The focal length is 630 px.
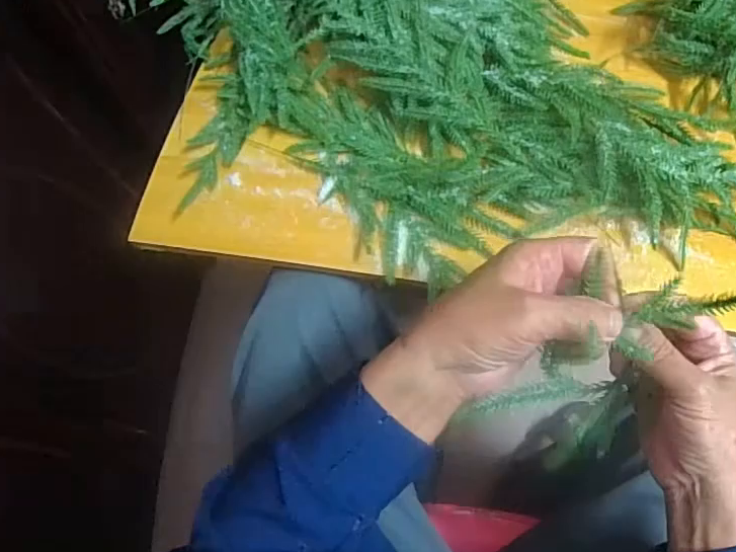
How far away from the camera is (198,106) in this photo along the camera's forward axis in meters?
0.577

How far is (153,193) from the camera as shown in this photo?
54.9 centimetres

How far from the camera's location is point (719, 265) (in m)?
0.440

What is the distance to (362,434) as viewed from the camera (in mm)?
340

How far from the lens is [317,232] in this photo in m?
0.502

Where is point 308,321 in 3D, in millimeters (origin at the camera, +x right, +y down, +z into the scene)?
(-47, 34, 488)

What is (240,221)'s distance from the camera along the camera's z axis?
0.519 metres

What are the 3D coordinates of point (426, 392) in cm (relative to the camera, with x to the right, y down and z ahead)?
(3.1, 6.3, 33.4)

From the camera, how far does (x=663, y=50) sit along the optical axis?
1.604 feet

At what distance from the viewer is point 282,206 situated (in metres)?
0.516

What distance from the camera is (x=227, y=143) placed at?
544 mm
